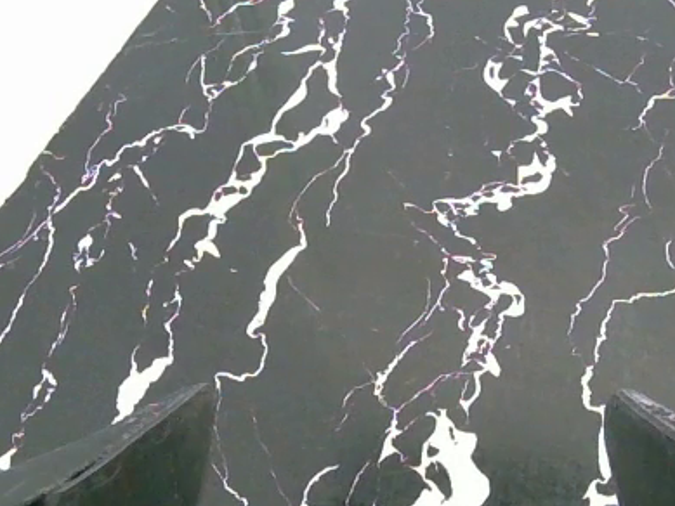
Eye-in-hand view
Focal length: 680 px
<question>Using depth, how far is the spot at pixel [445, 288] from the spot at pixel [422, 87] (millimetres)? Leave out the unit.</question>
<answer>131</answer>
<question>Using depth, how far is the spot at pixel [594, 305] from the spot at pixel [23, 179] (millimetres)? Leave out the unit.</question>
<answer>279</answer>
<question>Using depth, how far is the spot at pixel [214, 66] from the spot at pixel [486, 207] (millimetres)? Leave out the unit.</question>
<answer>182</answer>
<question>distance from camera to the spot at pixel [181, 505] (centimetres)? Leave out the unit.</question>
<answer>13.0</answer>
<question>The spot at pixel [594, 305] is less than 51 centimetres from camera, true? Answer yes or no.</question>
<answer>Yes.</answer>
